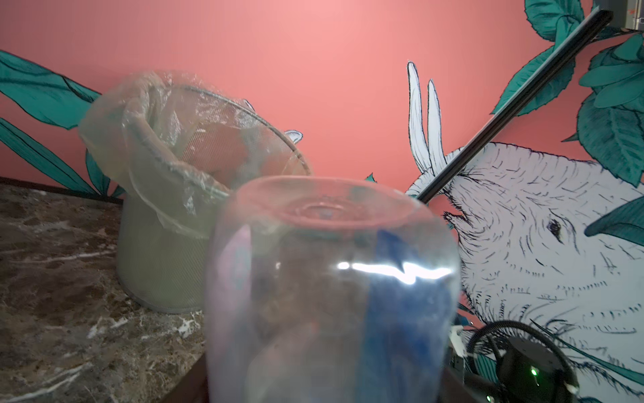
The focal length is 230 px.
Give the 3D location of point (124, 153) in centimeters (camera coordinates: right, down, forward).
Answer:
(-20.1, -4.0, 23.7)

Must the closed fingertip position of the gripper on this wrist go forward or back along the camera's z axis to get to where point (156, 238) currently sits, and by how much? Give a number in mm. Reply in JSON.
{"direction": "forward", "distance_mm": 200}

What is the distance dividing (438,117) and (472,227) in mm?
370

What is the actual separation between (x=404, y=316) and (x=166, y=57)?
0.490 metres

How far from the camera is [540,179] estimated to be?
2.148ft

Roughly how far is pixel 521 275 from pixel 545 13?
0.658m

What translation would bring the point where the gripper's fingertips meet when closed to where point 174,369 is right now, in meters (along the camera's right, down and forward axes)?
(-0.210, 0.194, 0.244)

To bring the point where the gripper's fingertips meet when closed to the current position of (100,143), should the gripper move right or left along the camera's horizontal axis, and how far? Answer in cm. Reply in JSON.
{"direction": "left", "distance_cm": 23.4}

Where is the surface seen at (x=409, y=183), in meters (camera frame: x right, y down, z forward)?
(0.348, -0.040, 0.839)

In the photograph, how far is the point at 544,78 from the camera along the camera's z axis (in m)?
0.683

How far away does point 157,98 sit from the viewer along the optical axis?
0.999 ft

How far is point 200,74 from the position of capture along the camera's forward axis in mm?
417

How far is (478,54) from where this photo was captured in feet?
1.972

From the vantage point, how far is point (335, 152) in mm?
642

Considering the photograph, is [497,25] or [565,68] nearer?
[497,25]

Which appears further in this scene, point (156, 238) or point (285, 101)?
point (285, 101)

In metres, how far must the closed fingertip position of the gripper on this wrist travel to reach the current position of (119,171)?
0.279

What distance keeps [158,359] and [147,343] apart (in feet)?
0.093

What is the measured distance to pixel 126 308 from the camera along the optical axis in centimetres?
35.6

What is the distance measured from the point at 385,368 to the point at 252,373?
36 mm

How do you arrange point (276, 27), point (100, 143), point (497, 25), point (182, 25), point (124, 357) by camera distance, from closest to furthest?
point (100, 143) → point (124, 357) → point (182, 25) → point (276, 27) → point (497, 25)

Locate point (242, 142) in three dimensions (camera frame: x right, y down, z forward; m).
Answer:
(-0.146, -0.098, 0.451)

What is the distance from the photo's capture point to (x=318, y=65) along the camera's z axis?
0.485m

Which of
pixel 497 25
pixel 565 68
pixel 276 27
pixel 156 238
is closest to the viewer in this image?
pixel 156 238

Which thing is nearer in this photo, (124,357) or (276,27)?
(124,357)

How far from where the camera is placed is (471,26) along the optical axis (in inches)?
21.62

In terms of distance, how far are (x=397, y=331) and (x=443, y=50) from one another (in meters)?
0.681
